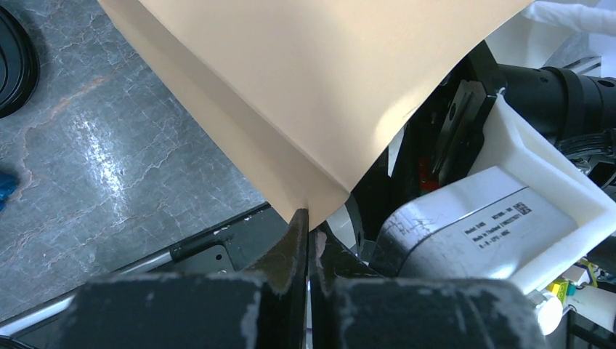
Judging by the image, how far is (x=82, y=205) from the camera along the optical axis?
27.8 centimetres

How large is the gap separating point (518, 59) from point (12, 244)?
0.679 metres

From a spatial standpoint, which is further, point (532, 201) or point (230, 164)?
point (230, 164)

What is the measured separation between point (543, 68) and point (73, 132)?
0.332 m

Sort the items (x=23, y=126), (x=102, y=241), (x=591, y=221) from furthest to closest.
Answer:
(x=102, y=241) > (x=23, y=126) > (x=591, y=221)

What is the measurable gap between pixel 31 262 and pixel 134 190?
0.100 metres

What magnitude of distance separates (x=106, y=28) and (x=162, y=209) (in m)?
0.166

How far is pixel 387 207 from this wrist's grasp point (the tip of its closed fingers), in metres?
0.044

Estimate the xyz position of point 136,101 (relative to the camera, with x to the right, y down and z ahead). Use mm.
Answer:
(-160, -67, 282)

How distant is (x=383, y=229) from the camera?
0.078 metres

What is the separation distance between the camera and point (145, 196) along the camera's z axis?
30.0 cm

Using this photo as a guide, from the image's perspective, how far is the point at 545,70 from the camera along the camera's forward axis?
0.444 ft

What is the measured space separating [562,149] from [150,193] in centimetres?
31.3

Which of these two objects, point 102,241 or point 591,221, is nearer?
point 591,221

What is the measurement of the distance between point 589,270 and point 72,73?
99.7cm

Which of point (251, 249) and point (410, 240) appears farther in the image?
point (251, 249)

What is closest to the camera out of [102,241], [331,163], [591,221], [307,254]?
[591,221]

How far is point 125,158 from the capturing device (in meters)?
0.286

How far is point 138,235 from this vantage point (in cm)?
30.3

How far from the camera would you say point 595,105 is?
124 mm

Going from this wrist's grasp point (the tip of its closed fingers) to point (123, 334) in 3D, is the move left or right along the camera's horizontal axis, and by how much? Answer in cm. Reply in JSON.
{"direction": "left", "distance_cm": 1.6}

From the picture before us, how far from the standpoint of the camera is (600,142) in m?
0.121

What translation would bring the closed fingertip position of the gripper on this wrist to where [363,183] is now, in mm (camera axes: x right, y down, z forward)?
(29, -14, 19)

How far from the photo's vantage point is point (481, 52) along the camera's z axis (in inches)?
4.68

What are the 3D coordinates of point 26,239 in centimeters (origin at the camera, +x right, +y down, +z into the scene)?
(-24.3, 5.4, 26.4)

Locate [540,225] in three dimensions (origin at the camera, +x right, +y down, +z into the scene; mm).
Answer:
(52, 11, 71)

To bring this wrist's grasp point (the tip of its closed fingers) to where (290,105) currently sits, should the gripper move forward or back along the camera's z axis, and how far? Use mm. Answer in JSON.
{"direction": "back", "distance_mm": 20}
